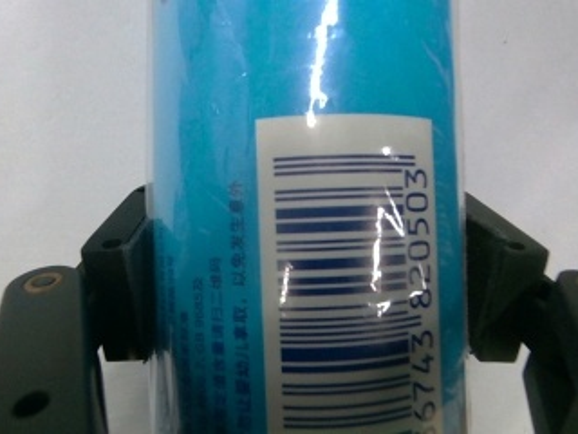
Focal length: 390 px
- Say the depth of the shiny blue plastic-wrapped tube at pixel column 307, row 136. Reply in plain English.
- Depth: 2.3 inches.
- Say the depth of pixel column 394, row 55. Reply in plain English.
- Depth: 2.5 inches.
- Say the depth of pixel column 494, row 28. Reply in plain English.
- Depth: 5.2 inches.
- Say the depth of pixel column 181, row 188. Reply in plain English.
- Depth: 2.6 inches.
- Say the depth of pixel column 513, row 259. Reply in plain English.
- Depth: 2.9 inches.
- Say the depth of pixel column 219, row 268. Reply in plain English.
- Depth: 2.5 inches.
